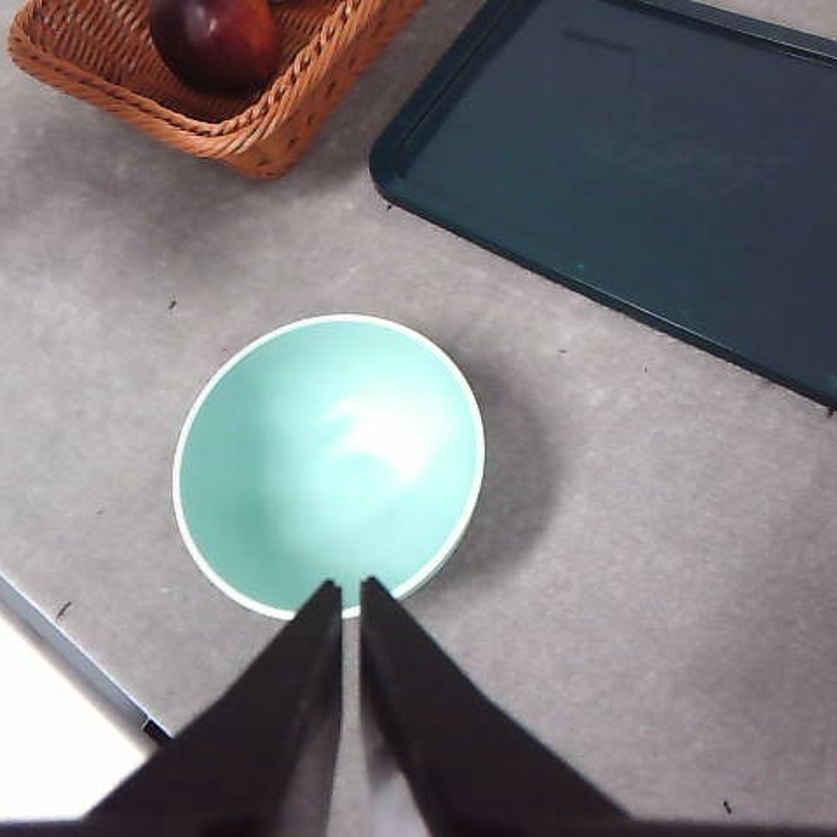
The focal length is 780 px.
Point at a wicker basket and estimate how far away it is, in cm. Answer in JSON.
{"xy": [283, 108], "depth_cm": 36.0}
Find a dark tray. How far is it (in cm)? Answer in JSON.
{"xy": [665, 175], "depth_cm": 35.9}
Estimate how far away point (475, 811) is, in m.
0.07
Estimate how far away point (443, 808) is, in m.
0.07
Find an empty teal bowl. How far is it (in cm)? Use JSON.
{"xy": [330, 457], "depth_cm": 35.0}
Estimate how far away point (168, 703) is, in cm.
32.6
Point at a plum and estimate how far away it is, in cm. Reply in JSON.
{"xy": [215, 39], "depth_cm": 39.7}
